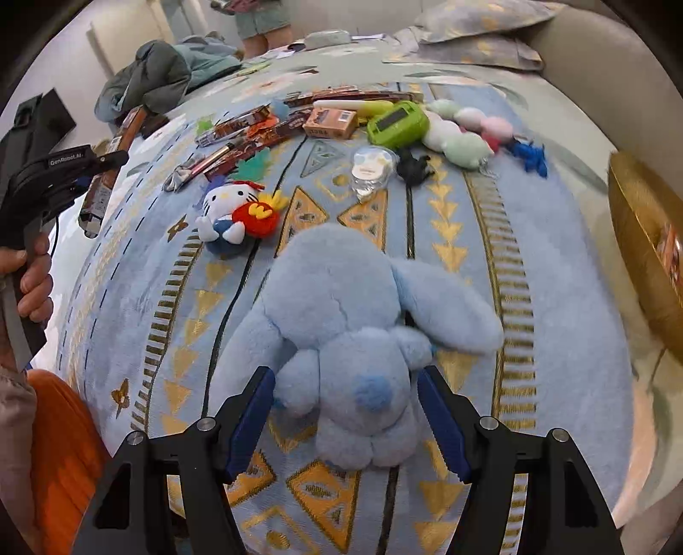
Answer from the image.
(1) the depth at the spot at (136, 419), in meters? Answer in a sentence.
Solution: Relative to the camera, the spot at (136, 419) sits at a depth of 0.155 m.
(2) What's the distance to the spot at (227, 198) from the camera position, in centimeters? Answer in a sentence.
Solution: The spot at (227, 198) is at a depth of 19.9 cm.
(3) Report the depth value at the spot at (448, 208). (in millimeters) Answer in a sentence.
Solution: From the viewpoint of this photo, the spot at (448, 208) is 199 mm away.
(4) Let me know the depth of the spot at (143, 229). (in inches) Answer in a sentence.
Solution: The distance between the lens and the spot at (143, 229) is 10.6 in.
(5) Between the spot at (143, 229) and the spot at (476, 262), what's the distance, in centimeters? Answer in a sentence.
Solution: The vector from the spot at (143, 229) to the spot at (476, 262) has a length of 38.6 cm.
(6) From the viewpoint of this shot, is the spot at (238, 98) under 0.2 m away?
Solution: No.
